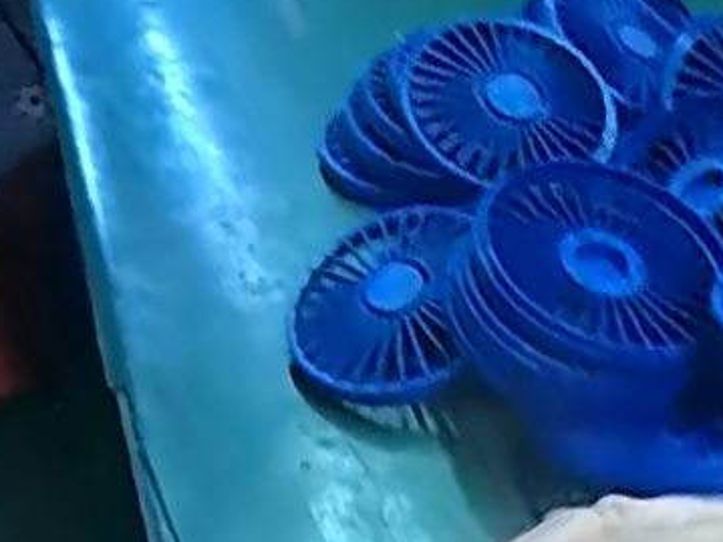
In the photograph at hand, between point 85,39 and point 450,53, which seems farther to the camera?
point 85,39

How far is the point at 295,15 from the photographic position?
2.243 ft

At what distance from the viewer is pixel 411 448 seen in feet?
1.416

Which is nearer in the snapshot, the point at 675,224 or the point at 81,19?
the point at 675,224

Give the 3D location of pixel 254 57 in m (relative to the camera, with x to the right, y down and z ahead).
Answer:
(-0.056, -0.111, 0.636)

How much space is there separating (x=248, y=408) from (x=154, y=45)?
25.1 centimetres

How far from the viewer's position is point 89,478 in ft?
4.185

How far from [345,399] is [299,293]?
0.222ft

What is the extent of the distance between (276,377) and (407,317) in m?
0.053

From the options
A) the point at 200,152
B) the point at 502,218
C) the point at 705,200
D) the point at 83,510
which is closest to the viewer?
the point at 502,218

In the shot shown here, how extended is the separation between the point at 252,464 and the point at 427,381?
0.223 feet

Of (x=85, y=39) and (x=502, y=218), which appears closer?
(x=502, y=218)

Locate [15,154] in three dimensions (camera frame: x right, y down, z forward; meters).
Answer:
(-0.358, -0.121, 1.251)

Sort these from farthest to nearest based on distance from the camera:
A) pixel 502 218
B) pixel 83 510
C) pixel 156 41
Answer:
1. pixel 83 510
2. pixel 156 41
3. pixel 502 218

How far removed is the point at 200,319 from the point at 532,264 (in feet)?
0.477

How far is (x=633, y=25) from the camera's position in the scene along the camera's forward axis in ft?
1.872

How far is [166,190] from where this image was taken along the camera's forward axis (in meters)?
0.538

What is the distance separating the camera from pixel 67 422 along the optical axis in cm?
129.1

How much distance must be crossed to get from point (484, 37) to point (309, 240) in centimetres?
11.2

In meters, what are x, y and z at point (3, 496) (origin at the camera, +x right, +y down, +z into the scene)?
(-0.373, 0.235, 1.264)

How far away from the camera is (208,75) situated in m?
0.612

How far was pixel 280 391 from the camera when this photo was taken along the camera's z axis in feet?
1.462

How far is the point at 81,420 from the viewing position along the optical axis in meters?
1.289
